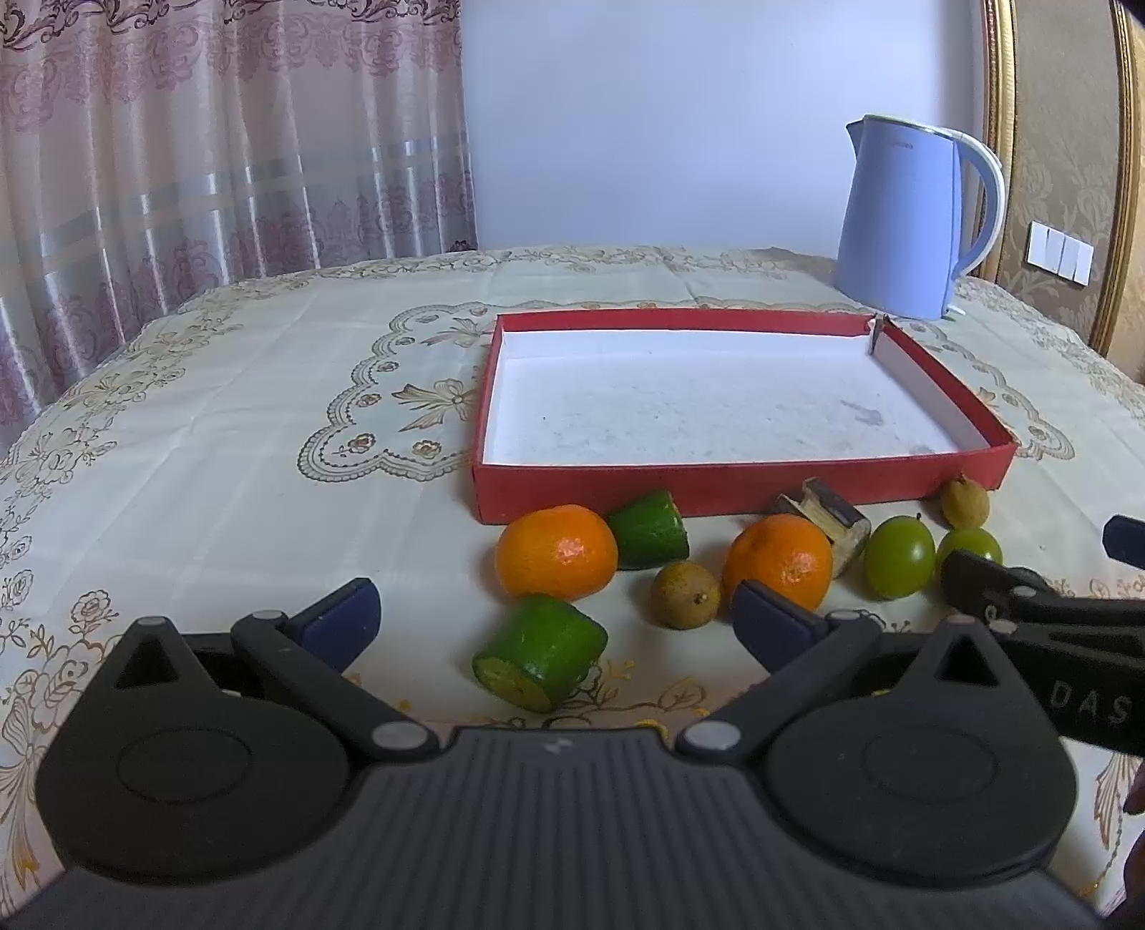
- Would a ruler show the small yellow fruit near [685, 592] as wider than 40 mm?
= no
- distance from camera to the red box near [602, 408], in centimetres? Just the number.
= 32.5
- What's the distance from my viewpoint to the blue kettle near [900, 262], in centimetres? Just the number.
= 47.9
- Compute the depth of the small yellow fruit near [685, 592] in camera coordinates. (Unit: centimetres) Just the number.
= 18.4
